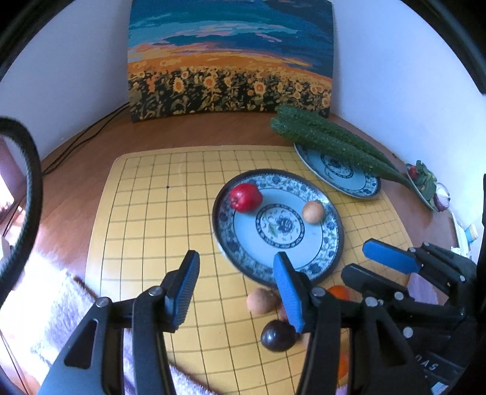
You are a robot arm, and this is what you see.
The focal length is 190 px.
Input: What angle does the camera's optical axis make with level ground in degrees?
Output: 49°
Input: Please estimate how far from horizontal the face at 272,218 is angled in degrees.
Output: 2°
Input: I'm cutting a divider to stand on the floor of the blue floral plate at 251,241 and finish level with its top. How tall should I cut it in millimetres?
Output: 12 mm
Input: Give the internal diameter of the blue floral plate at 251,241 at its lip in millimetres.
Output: 138 mm
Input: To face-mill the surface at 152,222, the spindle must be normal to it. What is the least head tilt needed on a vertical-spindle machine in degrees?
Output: 1°
